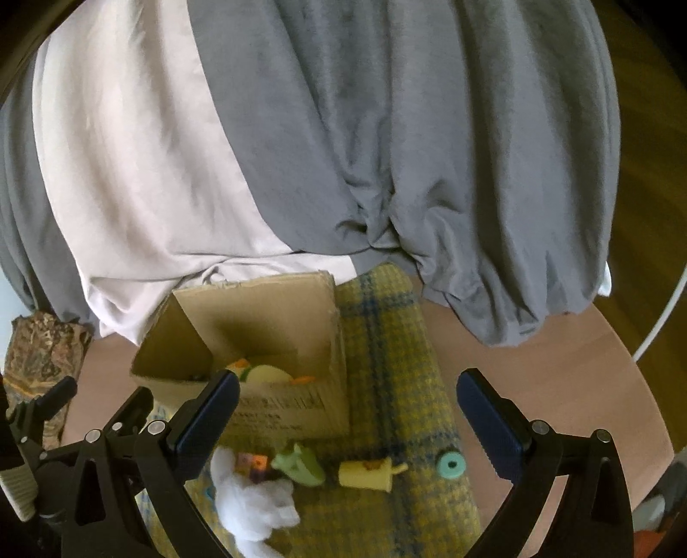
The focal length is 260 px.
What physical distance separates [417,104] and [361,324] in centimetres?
34.8

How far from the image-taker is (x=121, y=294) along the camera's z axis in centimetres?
39.2

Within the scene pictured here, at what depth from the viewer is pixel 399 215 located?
367mm

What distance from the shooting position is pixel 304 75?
26.3 centimetres

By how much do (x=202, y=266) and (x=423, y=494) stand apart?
0.540 meters

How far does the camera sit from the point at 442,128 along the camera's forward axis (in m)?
0.289

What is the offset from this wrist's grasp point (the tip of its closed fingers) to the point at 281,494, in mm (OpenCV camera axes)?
(-69, 166, 78)

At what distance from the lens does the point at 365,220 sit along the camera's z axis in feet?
1.440

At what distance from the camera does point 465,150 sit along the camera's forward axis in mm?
368

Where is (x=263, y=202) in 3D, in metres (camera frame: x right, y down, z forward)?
(-0.155, -0.171, 0.452)

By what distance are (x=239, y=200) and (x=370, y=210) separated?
24.5cm

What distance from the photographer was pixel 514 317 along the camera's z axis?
0.357 m

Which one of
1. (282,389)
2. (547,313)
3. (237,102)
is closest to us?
(282,389)

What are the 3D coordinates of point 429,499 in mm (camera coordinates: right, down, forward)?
(92, 231, 223)

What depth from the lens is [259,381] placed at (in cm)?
29.9

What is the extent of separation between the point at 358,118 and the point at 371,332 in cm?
34.8

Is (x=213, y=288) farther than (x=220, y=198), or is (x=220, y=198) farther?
(x=220, y=198)

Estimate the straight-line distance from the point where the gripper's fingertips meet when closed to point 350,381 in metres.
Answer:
0.249

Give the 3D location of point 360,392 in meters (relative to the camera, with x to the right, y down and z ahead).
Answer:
(0.017, 0.134, 0.348)

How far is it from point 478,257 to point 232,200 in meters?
0.468

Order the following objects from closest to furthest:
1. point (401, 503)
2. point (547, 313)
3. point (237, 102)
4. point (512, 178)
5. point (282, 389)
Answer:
point (282, 389) < point (401, 503) < point (512, 178) < point (237, 102) < point (547, 313)

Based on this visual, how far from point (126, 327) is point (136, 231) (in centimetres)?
19.5

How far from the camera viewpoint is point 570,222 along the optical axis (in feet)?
1.115

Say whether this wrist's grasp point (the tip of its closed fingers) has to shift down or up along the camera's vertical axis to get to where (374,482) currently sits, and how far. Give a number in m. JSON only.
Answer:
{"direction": "down", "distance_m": 0.161}

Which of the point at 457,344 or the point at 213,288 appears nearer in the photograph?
the point at 213,288

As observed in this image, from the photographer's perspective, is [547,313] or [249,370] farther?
[547,313]

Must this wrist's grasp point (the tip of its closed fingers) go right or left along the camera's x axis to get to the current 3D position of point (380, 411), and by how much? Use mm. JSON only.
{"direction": "right", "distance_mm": 41}
